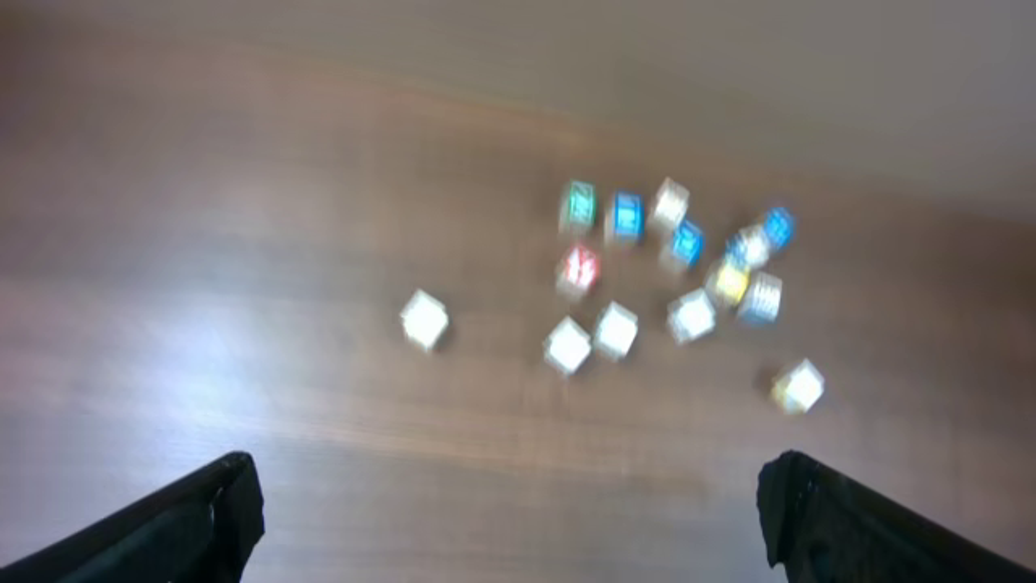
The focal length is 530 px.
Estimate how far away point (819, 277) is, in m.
0.597
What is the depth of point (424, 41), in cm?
51.9
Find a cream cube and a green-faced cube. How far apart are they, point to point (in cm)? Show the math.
Cream cube: pixel (617, 323), depth: about 50.0 cm
Green-faced cube: pixel (577, 200), depth: about 53.3 cm
Difference in the image plane: about 12.7 cm
Depth difference = 53.3 - 50.0 = 3.3 cm
Total distance = sqrt(difference in the image plane^2 + depth difference^2) = sqrt(12.7^2 + 3.3^2) = 13.1 cm
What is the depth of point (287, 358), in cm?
46.1
